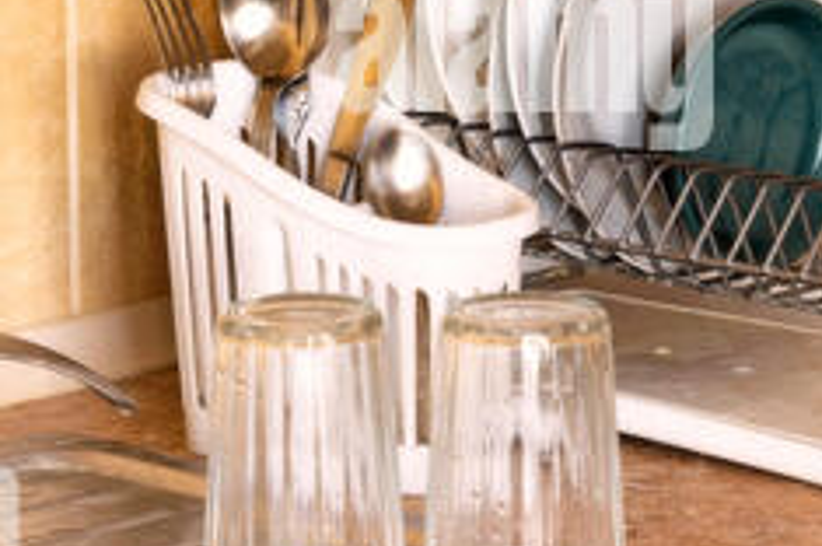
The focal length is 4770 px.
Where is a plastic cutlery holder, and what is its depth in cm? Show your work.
Location: (320, 243)
Endpoints: (162, 183), (515, 285)
Size in pixels = √((515 - 162)² + (285 - 183)²) = 367 px
Physical size ≈ 15.4 cm
Distance = focal length × physical size / size in pixels = 4770 × 15.4 / 367 = 200.2 cm
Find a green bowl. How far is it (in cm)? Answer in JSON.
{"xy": [764, 120], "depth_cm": 217.3}
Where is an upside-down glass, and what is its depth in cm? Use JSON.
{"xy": [302, 474], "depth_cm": 178.9}
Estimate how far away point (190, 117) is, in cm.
202.3
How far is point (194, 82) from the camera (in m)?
2.079
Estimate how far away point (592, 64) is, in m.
2.147
